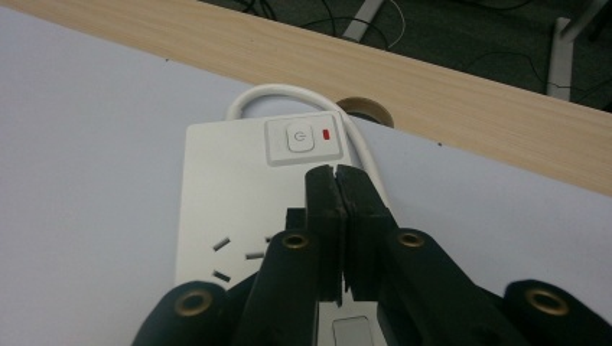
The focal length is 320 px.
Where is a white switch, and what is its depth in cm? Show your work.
Location: (300, 140)
Opposite edges: (287, 137), (312, 137)
Apparent size = 312 - 287 = 25 px
Physical size ≈ 1.3 cm
Distance from the camera = focal length * physical size / apparent size = 320 * 1.3 / 25 = 16.6 cm
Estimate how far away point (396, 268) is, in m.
0.07
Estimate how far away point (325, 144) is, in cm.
16.1
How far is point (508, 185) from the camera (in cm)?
17.9
